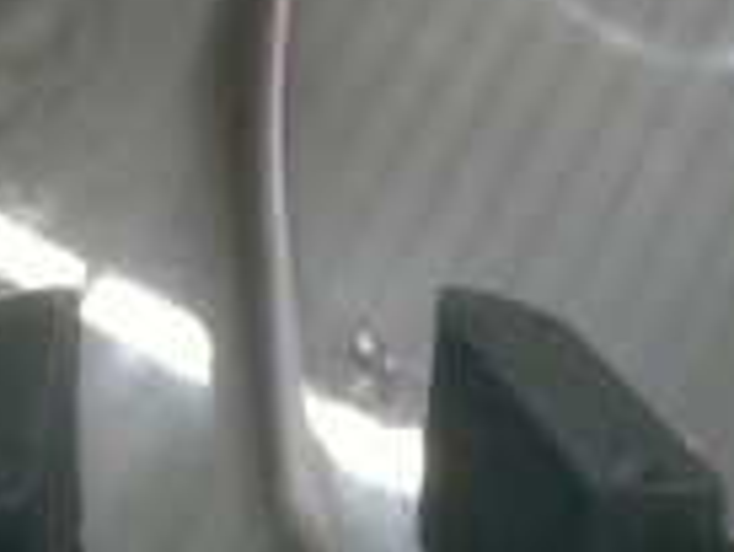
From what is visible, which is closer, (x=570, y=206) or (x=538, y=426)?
(x=538, y=426)

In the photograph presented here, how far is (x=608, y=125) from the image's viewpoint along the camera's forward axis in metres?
0.24

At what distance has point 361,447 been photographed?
0.21 metres

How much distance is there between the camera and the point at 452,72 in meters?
0.23

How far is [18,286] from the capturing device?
0.20 metres

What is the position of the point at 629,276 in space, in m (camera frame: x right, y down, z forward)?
(0.048, 0.000, 0.234)

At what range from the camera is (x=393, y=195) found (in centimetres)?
22.6

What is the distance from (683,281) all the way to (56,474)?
7.00 inches

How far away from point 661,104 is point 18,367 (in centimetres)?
18.4

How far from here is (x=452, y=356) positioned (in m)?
0.10

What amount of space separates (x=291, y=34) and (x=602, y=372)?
150 mm

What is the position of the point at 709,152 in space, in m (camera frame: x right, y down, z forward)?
(0.065, -0.024, 0.244)

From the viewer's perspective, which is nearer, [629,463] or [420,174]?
[629,463]

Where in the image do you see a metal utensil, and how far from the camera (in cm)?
(275, 383), 21.2 cm

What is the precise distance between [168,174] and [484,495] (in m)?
0.14

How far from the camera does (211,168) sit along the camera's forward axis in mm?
218

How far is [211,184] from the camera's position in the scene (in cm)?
21.8
